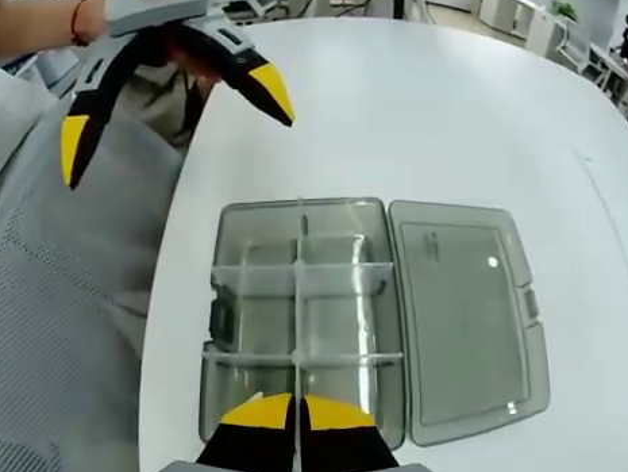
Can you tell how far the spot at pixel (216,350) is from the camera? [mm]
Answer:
158 millimetres, roughly.
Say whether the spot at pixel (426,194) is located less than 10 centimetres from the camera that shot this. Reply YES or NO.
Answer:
NO
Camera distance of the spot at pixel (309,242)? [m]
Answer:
About 0.233 metres from the camera.
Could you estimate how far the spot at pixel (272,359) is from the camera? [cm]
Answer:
Depth: 18.4 centimetres.
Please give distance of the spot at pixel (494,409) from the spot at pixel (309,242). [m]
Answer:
Roughly 0.191 metres in a straight line.
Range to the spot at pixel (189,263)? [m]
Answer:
Estimated at 0.234 metres.
